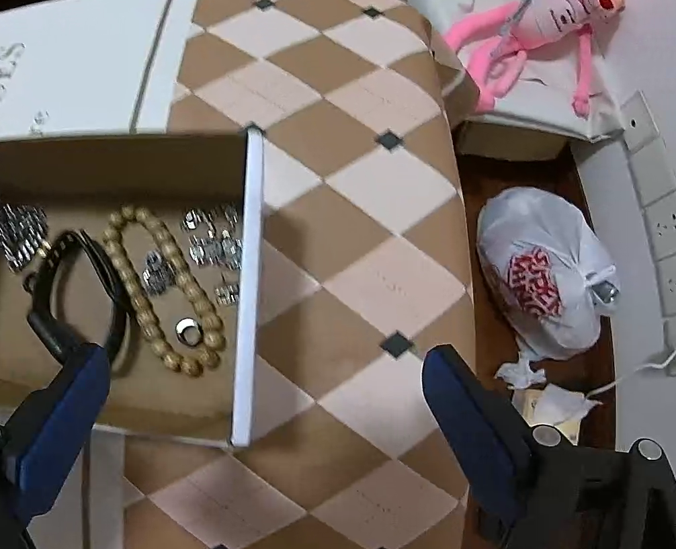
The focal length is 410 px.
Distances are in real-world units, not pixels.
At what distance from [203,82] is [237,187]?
0.095 m

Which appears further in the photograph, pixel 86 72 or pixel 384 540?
pixel 86 72

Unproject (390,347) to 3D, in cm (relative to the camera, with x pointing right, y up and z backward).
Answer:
(2.8, -3.8, -21.5)

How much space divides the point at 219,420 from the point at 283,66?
0.218 m

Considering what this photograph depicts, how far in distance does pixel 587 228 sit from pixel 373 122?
1.712 ft

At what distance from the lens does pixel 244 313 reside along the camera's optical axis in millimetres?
138

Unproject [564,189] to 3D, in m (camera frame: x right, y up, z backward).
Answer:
(0.469, 0.156, -0.743)

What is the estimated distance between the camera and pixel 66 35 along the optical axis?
232mm

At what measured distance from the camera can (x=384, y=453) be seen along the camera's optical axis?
202 mm

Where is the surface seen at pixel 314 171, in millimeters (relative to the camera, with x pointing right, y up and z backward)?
(-13, 59, -232)

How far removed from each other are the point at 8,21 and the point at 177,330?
330mm

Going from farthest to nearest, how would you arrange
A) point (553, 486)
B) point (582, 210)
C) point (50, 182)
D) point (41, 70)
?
point (582, 210)
point (41, 70)
point (50, 182)
point (553, 486)

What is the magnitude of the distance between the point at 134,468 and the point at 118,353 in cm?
6.3

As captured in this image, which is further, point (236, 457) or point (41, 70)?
point (41, 70)

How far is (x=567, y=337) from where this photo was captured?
0.578m

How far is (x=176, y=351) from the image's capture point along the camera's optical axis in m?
0.196

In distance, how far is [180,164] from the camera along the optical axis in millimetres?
175

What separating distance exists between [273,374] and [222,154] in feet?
0.360

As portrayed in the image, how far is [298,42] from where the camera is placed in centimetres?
25.4

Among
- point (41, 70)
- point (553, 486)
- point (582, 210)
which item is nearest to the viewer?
point (553, 486)

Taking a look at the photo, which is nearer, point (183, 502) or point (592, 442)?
point (183, 502)

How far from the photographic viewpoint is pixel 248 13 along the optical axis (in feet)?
0.842

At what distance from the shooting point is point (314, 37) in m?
0.258
